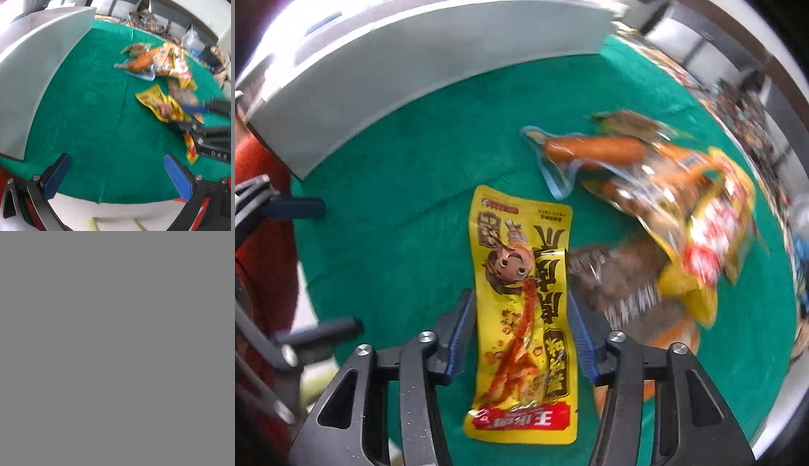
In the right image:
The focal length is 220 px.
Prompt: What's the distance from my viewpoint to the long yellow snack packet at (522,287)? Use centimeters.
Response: Around 11.4 centimeters

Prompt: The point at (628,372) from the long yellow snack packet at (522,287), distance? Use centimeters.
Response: Around 7.0 centimeters

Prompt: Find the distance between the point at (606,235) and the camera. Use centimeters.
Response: Around 14.9 centimeters

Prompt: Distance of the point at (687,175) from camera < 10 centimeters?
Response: No

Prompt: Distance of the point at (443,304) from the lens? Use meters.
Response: Around 0.119 meters

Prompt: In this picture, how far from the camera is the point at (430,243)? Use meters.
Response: Around 0.130 meters

